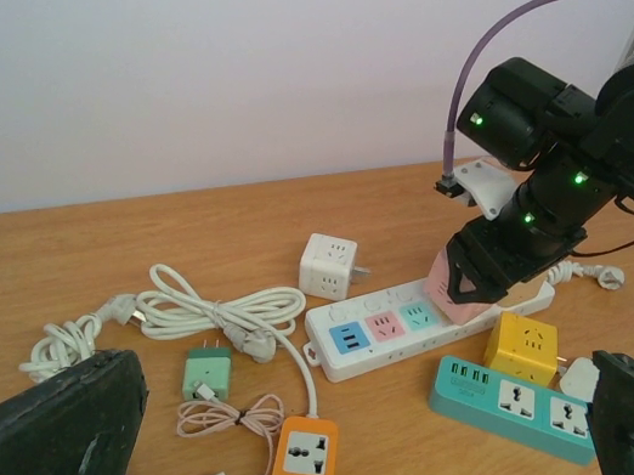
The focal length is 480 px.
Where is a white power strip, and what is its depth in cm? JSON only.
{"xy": [362, 334], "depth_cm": 49.5}
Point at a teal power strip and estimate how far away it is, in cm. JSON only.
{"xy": [536, 417], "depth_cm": 44.2}
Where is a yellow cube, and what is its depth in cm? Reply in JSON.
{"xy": [522, 350], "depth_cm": 46.6}
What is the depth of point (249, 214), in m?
0.672
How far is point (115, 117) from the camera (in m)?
0.601
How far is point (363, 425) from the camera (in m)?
0.447
